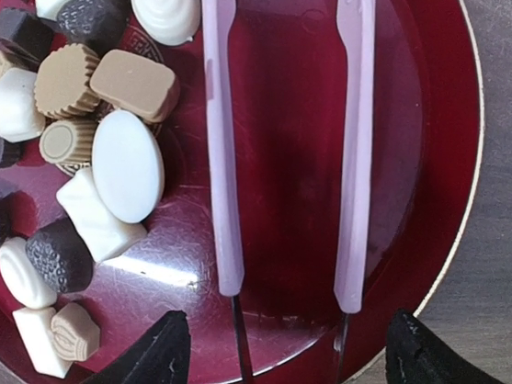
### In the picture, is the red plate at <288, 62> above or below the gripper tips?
Above

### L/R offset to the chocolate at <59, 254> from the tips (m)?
Left 0.092 m

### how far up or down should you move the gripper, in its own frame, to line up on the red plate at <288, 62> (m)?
Up 0.075 m

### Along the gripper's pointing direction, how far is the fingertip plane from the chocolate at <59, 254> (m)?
0.014 m

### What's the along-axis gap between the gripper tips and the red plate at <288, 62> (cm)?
6.1 cm

